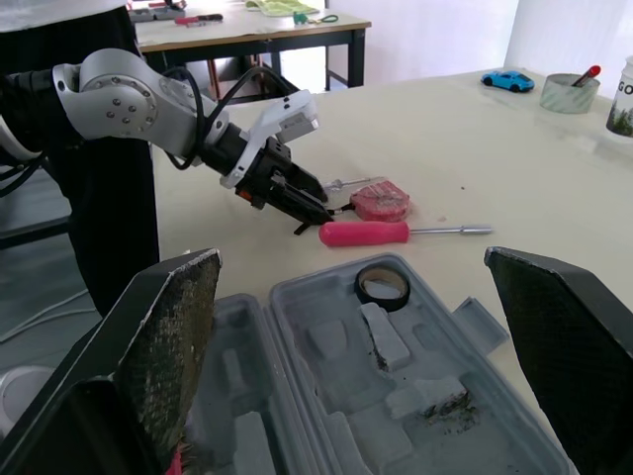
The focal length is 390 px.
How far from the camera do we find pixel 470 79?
809 millimetres

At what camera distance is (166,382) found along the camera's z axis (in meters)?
0.067

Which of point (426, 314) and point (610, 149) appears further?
point (610, 149)

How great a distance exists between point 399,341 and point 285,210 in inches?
6.75

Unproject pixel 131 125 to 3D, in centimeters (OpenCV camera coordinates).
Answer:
(-15.0, -8.9, 31.0)

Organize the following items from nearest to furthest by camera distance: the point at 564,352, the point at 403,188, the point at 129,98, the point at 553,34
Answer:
the point at 564,352, the point at 129,98, the point at 403,188, the point at 553,34

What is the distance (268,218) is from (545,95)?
0.553 metres

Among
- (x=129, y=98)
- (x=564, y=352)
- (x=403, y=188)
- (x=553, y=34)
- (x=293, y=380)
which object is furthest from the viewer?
(x=553, y=34)

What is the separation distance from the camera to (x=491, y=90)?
757mm

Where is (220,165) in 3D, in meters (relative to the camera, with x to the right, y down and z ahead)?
(-0.088, -0.063, 0.348)

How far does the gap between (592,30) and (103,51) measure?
0.784 metres

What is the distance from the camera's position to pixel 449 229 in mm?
390

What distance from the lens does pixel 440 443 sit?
0.721 feet

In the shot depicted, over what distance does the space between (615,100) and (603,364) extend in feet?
2.157

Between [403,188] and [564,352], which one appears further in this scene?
[403,188]

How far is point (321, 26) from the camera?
1.430 m

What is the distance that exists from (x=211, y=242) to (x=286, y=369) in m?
0.181

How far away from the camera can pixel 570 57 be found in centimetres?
72.7

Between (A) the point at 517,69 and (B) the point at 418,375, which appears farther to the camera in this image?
(A) the point at 517,69

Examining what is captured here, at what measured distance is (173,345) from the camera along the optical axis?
0.070m

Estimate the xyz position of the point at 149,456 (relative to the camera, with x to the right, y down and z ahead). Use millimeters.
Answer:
(-27, 36, 62)

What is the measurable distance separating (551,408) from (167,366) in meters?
0.073

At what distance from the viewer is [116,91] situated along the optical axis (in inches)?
11.32
